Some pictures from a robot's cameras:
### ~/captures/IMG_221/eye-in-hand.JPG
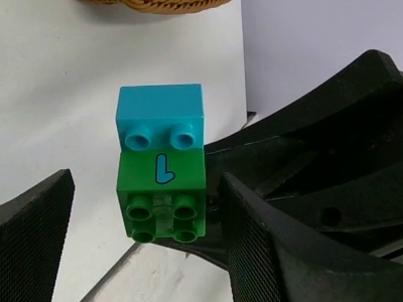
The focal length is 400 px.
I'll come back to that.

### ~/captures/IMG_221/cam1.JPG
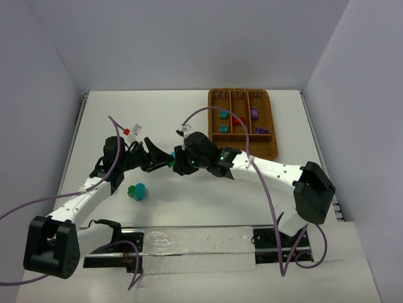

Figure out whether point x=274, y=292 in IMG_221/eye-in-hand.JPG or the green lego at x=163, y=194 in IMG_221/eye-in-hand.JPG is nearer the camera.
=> point x=274, y=292 in IMG_221/eye-in-hand.JPG
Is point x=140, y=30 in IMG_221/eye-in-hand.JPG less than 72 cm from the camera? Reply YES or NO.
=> YES.
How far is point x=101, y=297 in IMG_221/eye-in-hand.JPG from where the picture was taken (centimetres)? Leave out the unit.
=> 38.9
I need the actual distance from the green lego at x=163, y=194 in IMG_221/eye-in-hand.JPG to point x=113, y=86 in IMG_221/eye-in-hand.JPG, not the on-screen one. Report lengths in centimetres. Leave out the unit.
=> 26.9
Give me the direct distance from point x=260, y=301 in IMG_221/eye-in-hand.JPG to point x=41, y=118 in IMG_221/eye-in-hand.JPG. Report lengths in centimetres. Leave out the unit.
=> 25.6
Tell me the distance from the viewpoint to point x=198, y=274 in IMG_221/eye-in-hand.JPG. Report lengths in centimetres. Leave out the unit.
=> 65.5
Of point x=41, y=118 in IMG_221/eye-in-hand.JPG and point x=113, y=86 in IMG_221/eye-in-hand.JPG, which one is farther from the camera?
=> point x=113, y=86 in IMG_221/eye-in-hand.JPG
